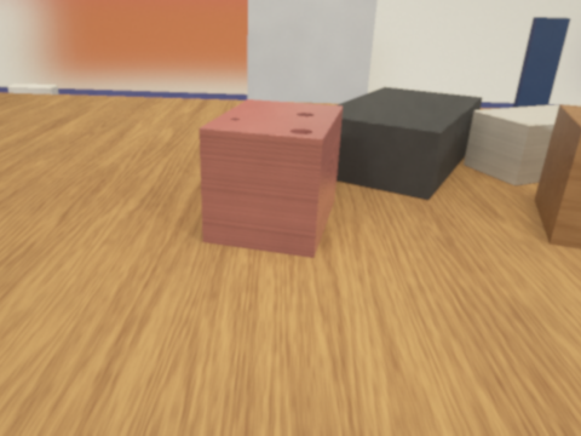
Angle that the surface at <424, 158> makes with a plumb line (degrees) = 0
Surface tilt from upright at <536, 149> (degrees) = 0
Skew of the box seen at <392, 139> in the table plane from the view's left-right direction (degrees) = 61
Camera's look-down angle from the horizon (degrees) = 24
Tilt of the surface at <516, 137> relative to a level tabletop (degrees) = 90
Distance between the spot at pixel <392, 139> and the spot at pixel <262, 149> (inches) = 6.1
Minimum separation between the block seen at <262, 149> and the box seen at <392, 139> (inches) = 1.7
